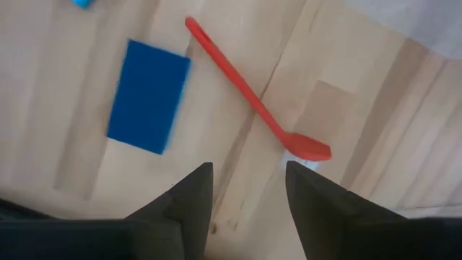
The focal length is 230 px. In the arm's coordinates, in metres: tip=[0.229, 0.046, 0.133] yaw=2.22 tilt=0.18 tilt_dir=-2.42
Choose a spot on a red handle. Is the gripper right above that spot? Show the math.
Red handle: at (199, 35)
Spot straight below the gripper: (240, 124)
Gap right in the image: about -0.042 m
Gap up in the image: about 0.090 m
Image right, in the arm's axes = (cos(yaw), sin(yaw)) = (cos(2.22), sin(2.22)) = (-0.605, 0.797)
Image up, in the arm's axes = (-sin(yaw), cos(yaw)) = (-0.797, -0.605)
Move = gap right * image right + gap up * image up = -0.042 * (-0.605, 0.797) + 0.090 * (-0.797, -0.605) = (-0.046, -0.088) m
New position = tip + move = (0.229, 0.046) + (-0.046, -0.088) = (0.183, -0.042) m
Distance to move = sqrt((-0.046)^2 + (-0.088)^2) = 0.099 m
Lined up (within 0.02 m)? 0.099 >= 0.02, so no
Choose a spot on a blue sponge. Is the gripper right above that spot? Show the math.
Blue sponge: at (154, 68)
Spot straight below the gripper: (240, 124)
Gap right in the image: about -0.087 m
Gap up in the image: about 0.057 m
Image right, in the arm's axes = (cos(yaw), sin(yaw)) = (cos(2.22), sin(2.22)) = (-0.605, 0.797)
Image up, in the arm's axes = (-sin(yaw), cos(yaw)) = (-0.797, -0.605)
Move = gap right * image right + gap up * image up = -0.087 * (-0.605, 0.797) + 0.057 * (-0.797, -0.605) = (0.007, -0.104) m
New position = tip + move = (0.229, 0.046) + (0.007, -0.104) = (0.236, -0.058) m
Distance to move = sqrt(0.007^2 + (-0.104)^2) = 0.104 m
Lined up (within 0.02 m)? 0.104 >= 0.02, so no
